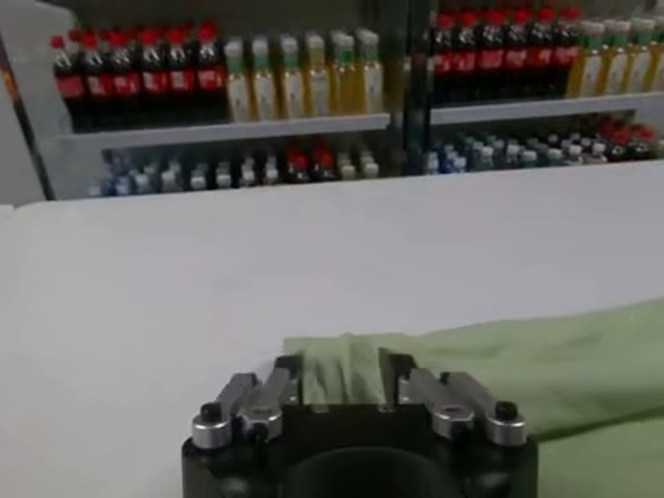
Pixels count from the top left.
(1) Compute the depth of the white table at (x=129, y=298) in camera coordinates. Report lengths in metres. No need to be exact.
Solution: About 0.38 m.
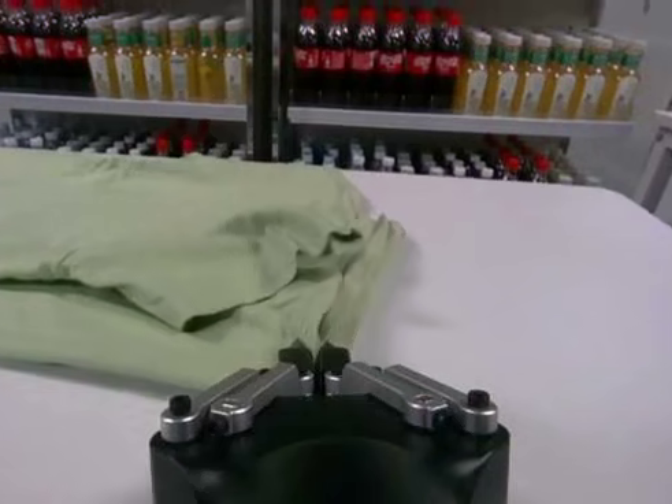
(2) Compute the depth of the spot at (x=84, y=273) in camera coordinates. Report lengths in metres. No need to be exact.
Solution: About 0.29 m.
